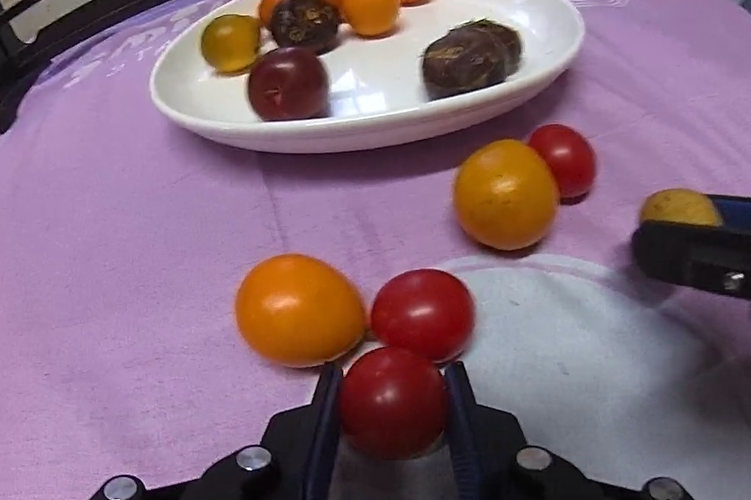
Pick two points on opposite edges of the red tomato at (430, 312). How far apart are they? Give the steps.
Real size ≈ 2.9 cm
Opposite edges: (377, 294), (473, 328)
Size in the image = √((473 − 377)² + (328 − 294)²) = 102 px
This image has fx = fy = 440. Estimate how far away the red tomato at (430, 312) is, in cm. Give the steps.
Distance from the camera = focal length × real size ÷ size in the image = 440 × 2.9 ÷ 102 = 12.5 cm
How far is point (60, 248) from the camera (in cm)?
18.1
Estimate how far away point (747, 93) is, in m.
0.21
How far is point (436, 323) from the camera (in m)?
0.12
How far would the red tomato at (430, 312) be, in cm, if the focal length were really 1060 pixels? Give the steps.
Distance from the camera = focal length × real size ÷ size in the image = 1060 × 2.9 ÷ 102 = 30.1 cm
